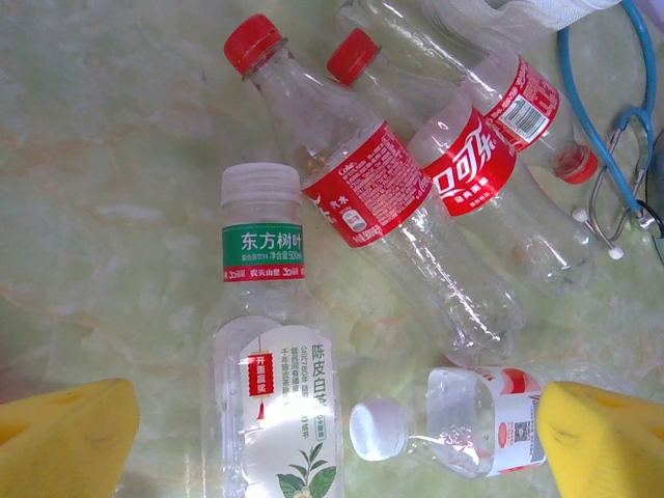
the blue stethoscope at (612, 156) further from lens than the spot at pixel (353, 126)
yes
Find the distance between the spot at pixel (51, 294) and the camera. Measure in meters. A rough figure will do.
around 0.19 meters
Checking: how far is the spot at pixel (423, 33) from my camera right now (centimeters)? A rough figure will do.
around 26 centimeters
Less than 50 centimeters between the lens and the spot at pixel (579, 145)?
yes
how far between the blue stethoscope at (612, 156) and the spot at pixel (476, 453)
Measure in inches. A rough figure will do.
around 14 inches
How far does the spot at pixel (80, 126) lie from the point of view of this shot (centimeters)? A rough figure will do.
around 20 centimeters
